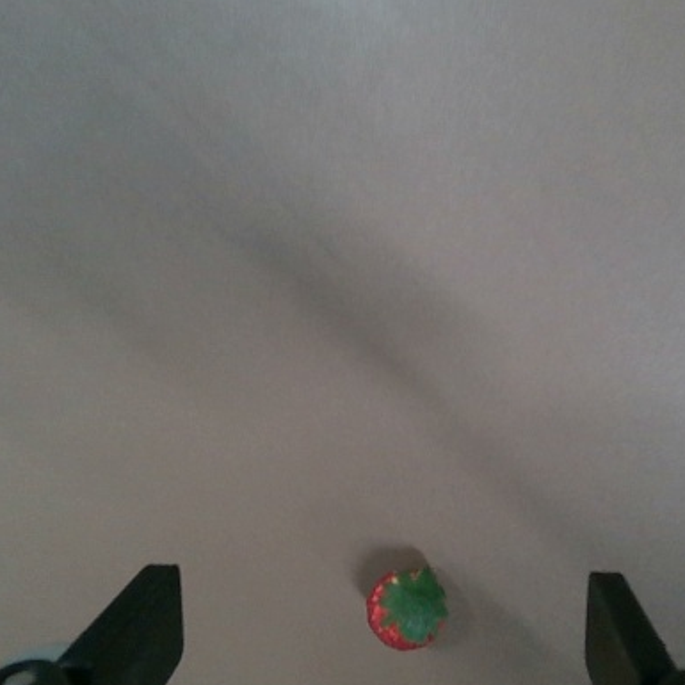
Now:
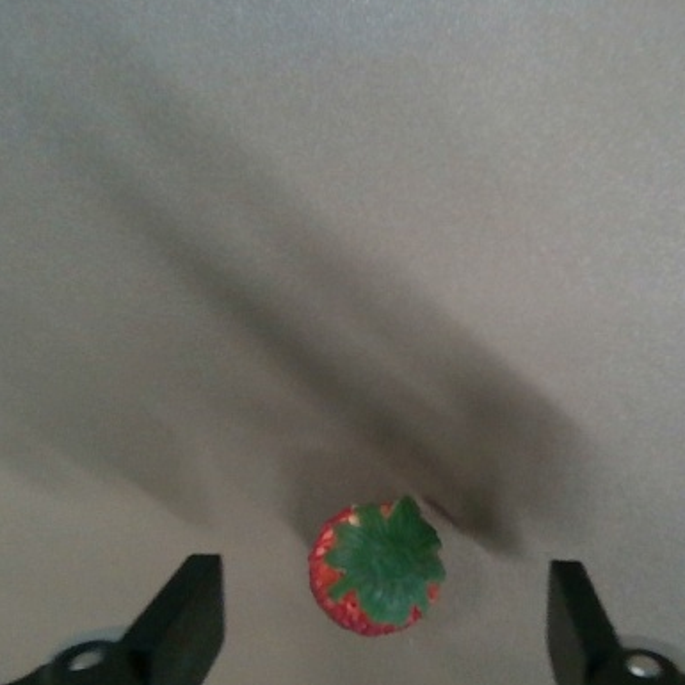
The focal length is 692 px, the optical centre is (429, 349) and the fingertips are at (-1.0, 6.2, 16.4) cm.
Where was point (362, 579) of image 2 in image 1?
[399, 614]
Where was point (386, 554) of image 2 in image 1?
[414, 601]
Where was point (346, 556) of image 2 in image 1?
[390, 601]
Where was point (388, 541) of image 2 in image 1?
[415, 594]
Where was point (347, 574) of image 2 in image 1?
[391, 612]
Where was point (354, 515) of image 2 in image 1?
[395, 577]
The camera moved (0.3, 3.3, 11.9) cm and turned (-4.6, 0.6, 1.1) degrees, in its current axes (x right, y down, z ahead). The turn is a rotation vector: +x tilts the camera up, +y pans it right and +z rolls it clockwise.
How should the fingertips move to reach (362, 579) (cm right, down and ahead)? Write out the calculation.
Same point in image 1: (399, 614)
Lens distortion: small
Without the rotation = (399, 614) rotated by (4.6, -0.6, -1.1) degrees = (397, 553)
Shift in x = 397 - 362 = 35 px
Pixels from centre = 397 - 429 = -32 px
Depth = (focal length * move right - pixels from centre * move ahead) / shift = (692 * 0.3 - (-32) * 11.9) / 35 = (207.6 - (-380.8)) / 35 = 588.4 / 35 = 16.8 cm
Right of the camera = (x - centre x) * depth / focal length = (362 - 429) * 16.8 / 692 = -1.6 cm
Down from the camera = (y - centre y) * depth / focal length = (579 - 349) * 16.8 / 692 = 5.6 cm
From the fingertips = (right, down, depth) - fingertips = (-1.6, 5.6, 16.8) - (-1.0, 6.2, 16.4) = (-0.6, -0.6, 0.4) cm
Between the fingers? yes
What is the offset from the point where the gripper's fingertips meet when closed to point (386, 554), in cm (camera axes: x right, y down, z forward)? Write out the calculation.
Same point in image 1: (414, 601)
Lens distortion: small, but the point shifts too little to triangulate reliably
Depth by eye: about 16.1 cm
Right of the camera = (x - centre x) * depth / focal length = (386 - 429) * 16.1 / 692 = -1.0 cm
Down from the camera = (y - centre y) * depth / focal length = (554 - 349) * 16.1 / 692 = 4.8 cm
From the fingertips = (right, down, depth) - fingertips = (-1.0, 4.8, 16.1) - (-1.0, 6.2, 16.4) = (0.0, -1.4, -0.3) cm
Between the fingers? maybe
